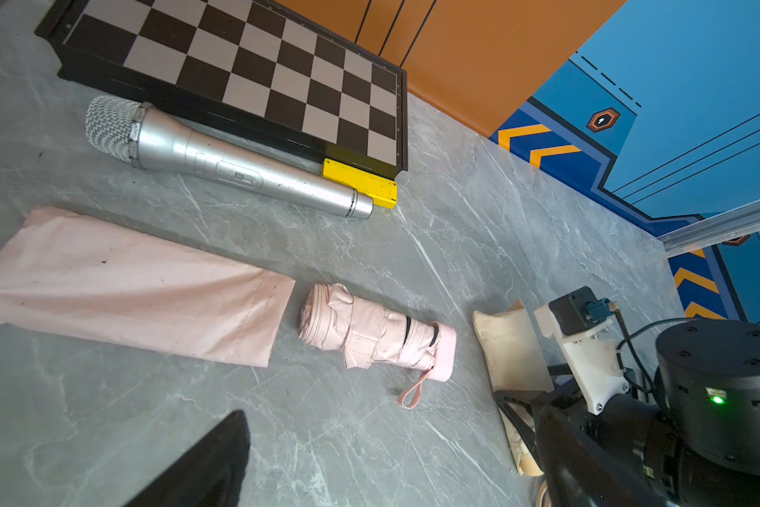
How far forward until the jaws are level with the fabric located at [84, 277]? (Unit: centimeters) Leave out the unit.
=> 10.9
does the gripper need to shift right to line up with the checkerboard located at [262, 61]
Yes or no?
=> No
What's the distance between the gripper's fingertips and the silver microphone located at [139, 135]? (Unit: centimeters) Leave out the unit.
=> 26.9
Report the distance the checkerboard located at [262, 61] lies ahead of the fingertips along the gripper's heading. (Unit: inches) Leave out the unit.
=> 11.6
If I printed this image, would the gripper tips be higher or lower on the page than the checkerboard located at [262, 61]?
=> Lower
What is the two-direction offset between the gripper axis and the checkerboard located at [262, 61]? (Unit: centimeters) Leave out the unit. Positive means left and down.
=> [13.6, -11.9]
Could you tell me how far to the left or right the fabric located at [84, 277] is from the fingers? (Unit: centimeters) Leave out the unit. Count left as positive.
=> 20.9
